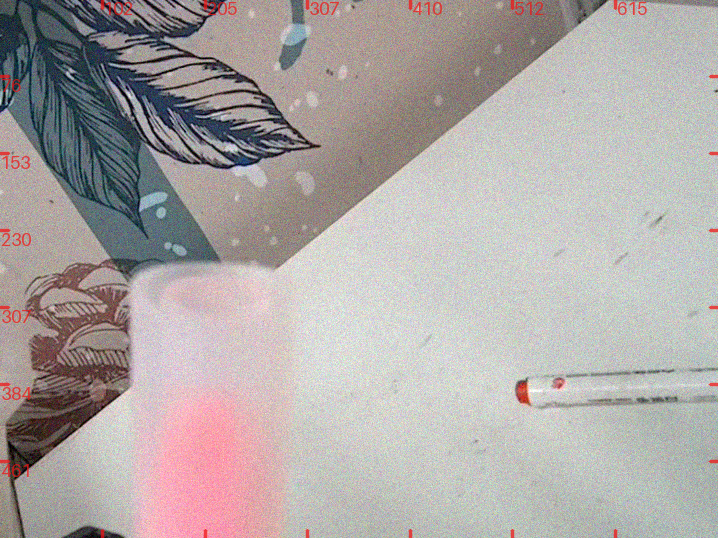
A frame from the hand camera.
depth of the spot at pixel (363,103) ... 72.9 cm.
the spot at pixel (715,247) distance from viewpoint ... 49.3 cm.
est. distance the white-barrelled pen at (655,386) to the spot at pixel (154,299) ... 40.3 cm.
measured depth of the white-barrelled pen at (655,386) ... 42.2 cm.
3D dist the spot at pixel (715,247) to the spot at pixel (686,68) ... 19.8 cm.
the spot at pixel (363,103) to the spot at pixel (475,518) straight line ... 42.8 cm.
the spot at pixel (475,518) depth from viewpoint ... 41.2 cm.
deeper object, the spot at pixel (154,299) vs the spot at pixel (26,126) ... The spot at pixel (26,126).
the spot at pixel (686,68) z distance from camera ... 63.3 cm.
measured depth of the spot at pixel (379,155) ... 75.8 cm.
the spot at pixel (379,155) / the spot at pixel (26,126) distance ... 35.4 cm.
